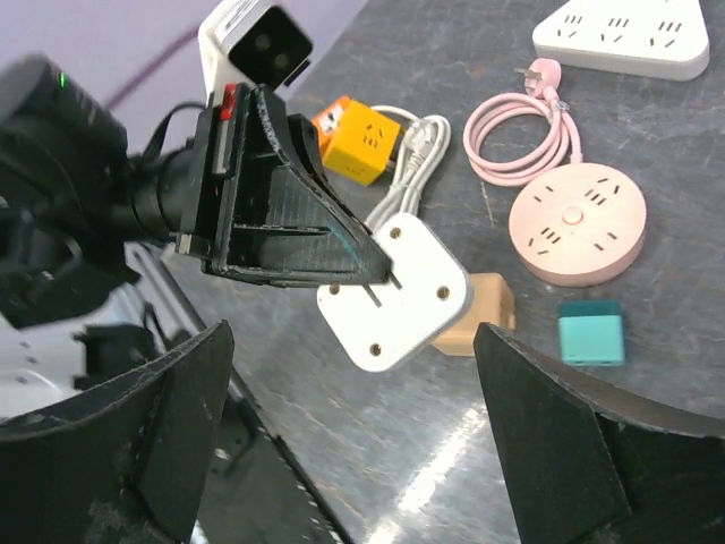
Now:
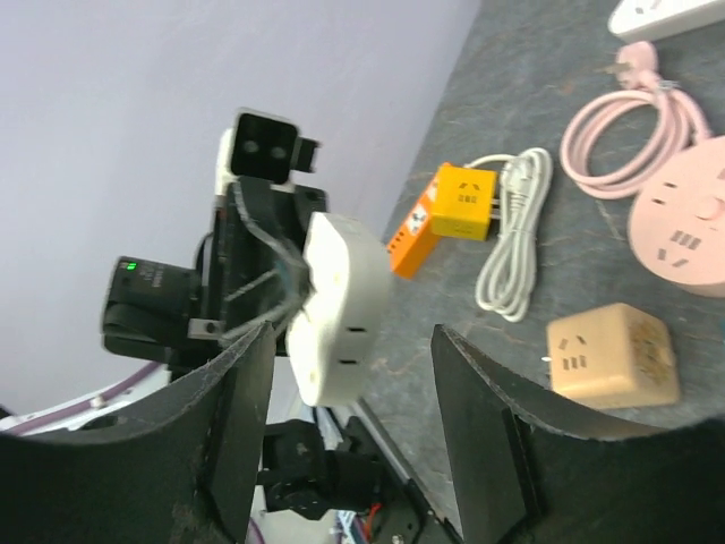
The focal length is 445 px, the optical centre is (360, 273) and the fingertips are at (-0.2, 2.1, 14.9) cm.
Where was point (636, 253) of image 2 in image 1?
[509, 235]
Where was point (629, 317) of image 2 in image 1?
[501, 286]
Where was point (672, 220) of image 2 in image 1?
[544, 217]
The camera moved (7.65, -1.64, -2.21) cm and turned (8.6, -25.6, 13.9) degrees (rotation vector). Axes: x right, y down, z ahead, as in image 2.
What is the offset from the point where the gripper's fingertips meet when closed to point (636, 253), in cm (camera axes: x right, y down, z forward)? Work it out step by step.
Match in image 1: (509, 235)
Lens distortion: small
With the camera's turn undone = (509, 235) rotated by (-8.6, 25.6, -13.9) degrees = (775, 227)
Parallax in x = 775 - 636 = 139 px
Pixels from centre = 775 - 360 = 415 px
Depth = (focal length × move right - pixels from centre × move ahead) / parallax = (445 × 7.65 - 415 × (-2.21)) / 139 = (3404.25 - (-917.15)) / 139 = 4321.4 / 139 = 31.1 cm
Right of the camera ≈ 19.5 cm
Down from the camera ≈ -1.4 cm
Offset = (right, down, depth) - fingertips = (19.5, -1.4, 31.1) - (-0.2, 2.1, 14.9) = (19.7, -3.5, 16.2) cm
Would the fingertips close on that exact spot? no
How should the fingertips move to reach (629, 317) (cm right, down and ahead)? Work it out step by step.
Match in image 1: (501, 286)
Lens distortion: small
With the camera's turn undone = (501, 286) rotated by (-8.6, 25.6, -13.9) degrees = (787, 293)
Parallax in x = 787 - 629 = 158 px
Pixels from centre = 787 - 360 = 427 px
Depth = (focal length × move right - pixels from centre × move ahead) / parallax = (445 × 7.65 - 427 × (-2.21)) / 158 = (3404.25 - (-943.67)) / 158 = 4347.92 / 158 = 27.5 cm
Right of the camera ≈ 16.8 cm
Down from the camera ≈ 2.8 cm
Offset = (right, down, depth) - fingertips = (16.8, 2.8, 27.5) - (-0.2, 2.1, 14.9) = (17.0, 0.7, 12.6) cm
Would the fingertips close on that exact spot? no
